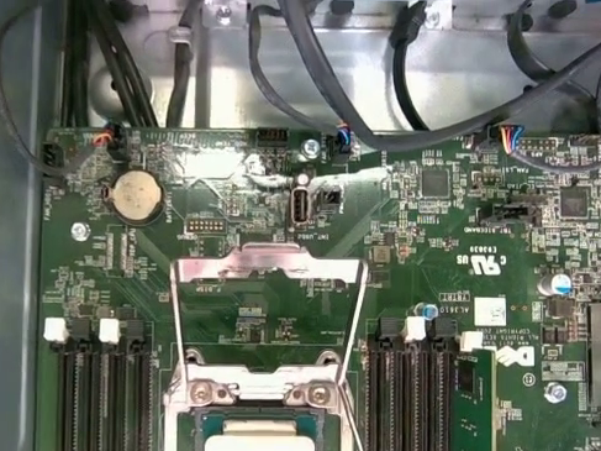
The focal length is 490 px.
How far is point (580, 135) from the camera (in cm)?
20.3
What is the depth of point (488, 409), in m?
0.168
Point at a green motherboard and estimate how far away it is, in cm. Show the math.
Pixel: (425, 295)
Edge pixels: (38, 355), (589, 359)
Span in the image = √((589 - 38)² + (359 - 355)²) = 551 px
Real span ≈ 22.4 cm
Depth = focal length × real span / span in the image = 490 × 22.4 / 551 = 19.9 cm
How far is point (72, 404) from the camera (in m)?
0.194
